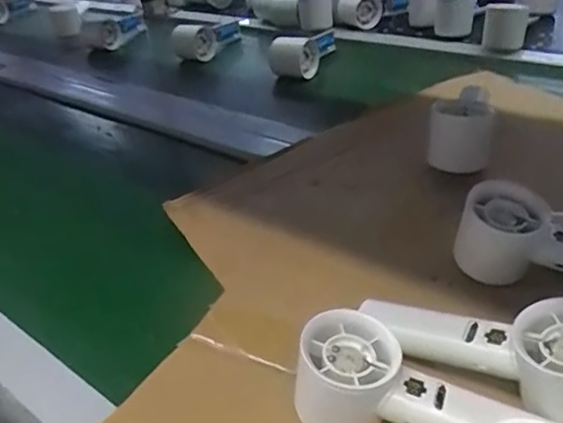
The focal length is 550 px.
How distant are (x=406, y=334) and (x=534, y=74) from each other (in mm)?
614

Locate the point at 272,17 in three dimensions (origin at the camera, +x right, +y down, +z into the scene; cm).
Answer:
(-1.9, -40.8, 116.9)

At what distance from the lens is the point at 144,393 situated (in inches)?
14.38

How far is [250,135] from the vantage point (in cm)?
76.2

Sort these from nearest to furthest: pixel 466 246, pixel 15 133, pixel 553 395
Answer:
pixel 553 395 → pixel 466 246 → pixel 15 133

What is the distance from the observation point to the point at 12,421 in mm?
368

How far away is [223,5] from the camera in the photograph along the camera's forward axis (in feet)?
4.229

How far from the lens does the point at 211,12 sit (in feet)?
4.032

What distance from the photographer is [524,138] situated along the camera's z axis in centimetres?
60.7

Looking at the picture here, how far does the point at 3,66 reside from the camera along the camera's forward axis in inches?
43.15

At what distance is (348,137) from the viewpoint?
2.034 feet

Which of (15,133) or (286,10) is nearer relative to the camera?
(15,133)

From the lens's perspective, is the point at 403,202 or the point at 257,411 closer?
the point at 257,411

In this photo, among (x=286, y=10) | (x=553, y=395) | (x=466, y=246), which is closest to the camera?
(x=553, y=395)

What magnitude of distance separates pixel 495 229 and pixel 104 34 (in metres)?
0.958

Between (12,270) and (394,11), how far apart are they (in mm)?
848

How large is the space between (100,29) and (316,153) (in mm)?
686

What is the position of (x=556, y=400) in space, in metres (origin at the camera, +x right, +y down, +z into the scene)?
(0.152, 0.104, 0.307)

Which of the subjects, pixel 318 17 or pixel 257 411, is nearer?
pixel 257 411

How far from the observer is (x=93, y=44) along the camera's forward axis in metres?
1.124

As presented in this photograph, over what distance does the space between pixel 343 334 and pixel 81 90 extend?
75.8 centimetres

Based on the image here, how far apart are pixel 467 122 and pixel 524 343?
0.830 ft

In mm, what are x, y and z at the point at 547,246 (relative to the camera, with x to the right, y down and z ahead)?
(183, 24, 381)
